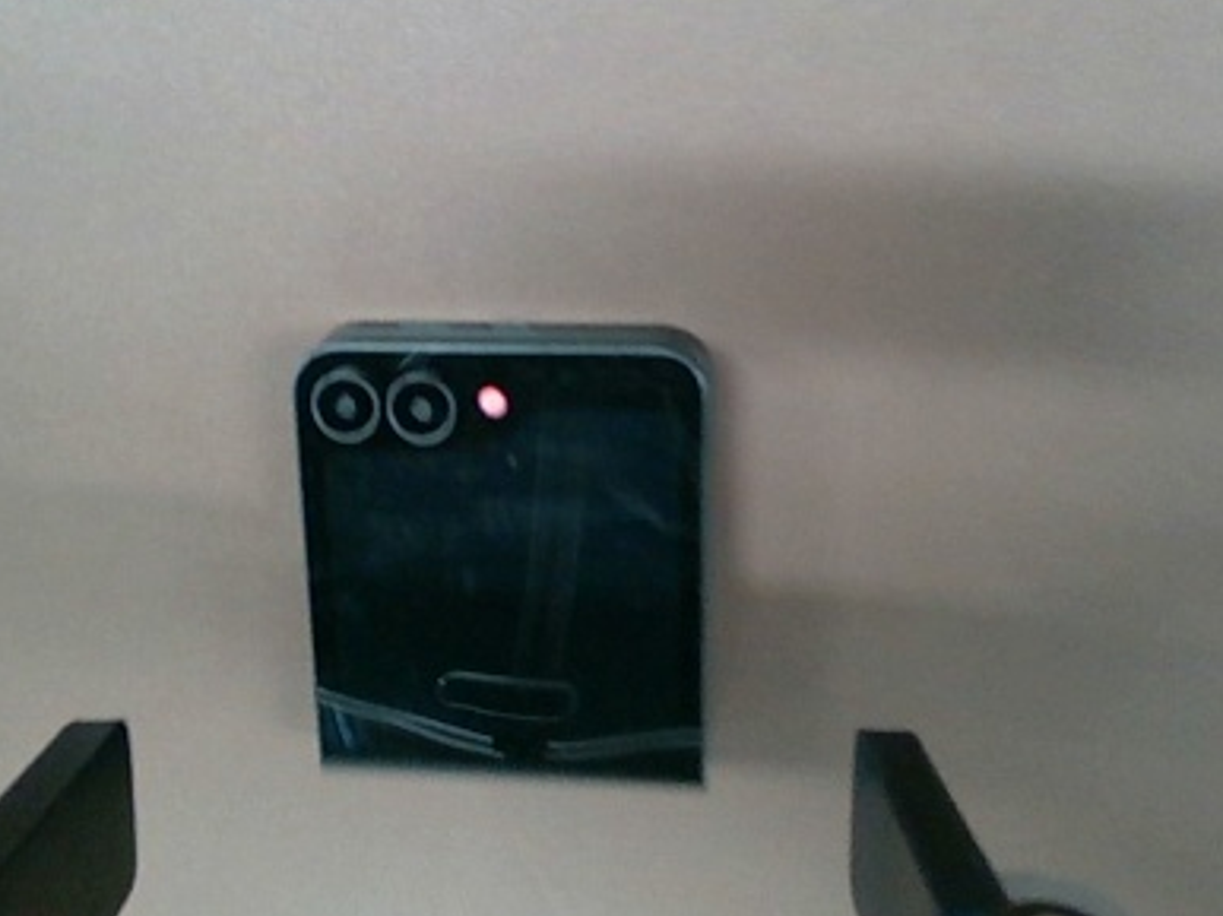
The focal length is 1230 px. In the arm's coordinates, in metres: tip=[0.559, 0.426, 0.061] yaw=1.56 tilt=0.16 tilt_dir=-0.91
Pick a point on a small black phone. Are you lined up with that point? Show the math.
Small black phone: pixel (502, 549)
Where the gripper would land: (556, 590)
Gap right in the image ≈ -0.009 m
Gap up in the image ≈ 0.008 m
Image right, in the arm's axes = (cos(yaw), sin(yaw)) = (cos(1.56), sin(1.56)) = (0.011, 1.000)
Image up, in the arm's axes = (-sin(yaw), cos(yaw)) = (-1.000, 0.011)
Move = gap right * image right + gap up * image up = -0.009 * (0.011, 1.000) + 0.008 * (-1.000, 0.011) = (-0.008, -0.009) m
Target = tip + move = (0.559, 0.426) + (-0.008, -0.009) = (0.551, 0.417) m
Length of the move = sqrt((-0.008)^2 + (-0.009)^2) = 0.012 m
Lined up (within 0.02 m)? 0.012 < 0.02, so yes
